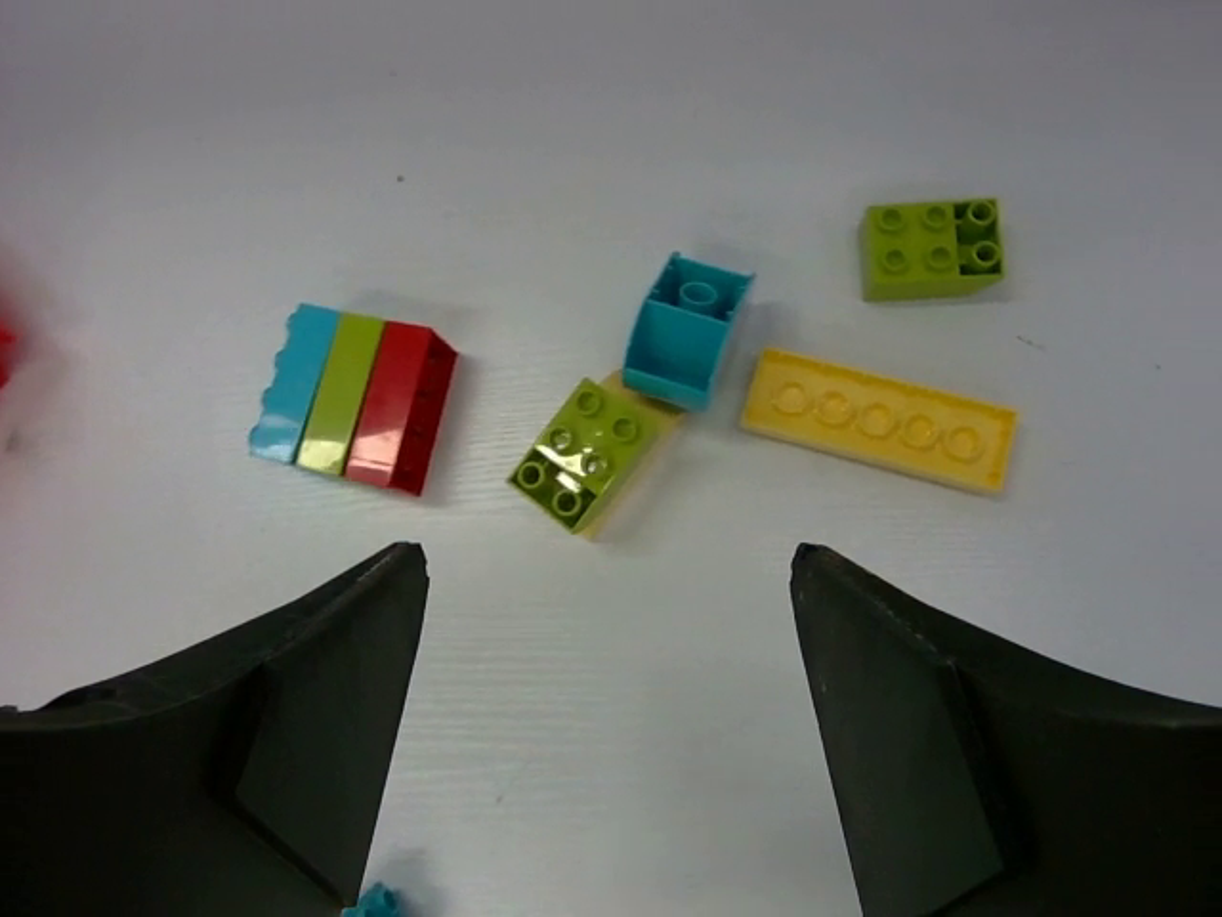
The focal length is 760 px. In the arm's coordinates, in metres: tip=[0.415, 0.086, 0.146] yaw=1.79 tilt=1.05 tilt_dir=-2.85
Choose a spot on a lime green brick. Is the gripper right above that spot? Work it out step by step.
Lime green brick: at (936, 249)
Spot straight below the gripper: (660, 581)
Error right in the picture ≈ 0.105 m
Error up in the picture ≈ 0.118 m
Picture right, in the arm's axes = (cos(yaw), sin(yaw)) = (cos(1.79), sin(1.79)) = (-0.217, 0.976)
Picture up, in the arm's axes = (-sin(yaw), cos(yaw)) = (-0.976, -0.217)
Move = error right × picture right + error up × picture up = 0.105 × (-0.217, 0.976) + 0.118 × (-0.976, -0.217) = (-0.138, 0.077) m
New position = tip + move = (0.415, 0.086) + (-0.138, 0.077) = (0.277, 0.163) m
Distance to move = √((-0.138)² + 0.077²) = 0.158 m
Lined up (within 0.02 m)? 0.158 ≥ 0.02, so no
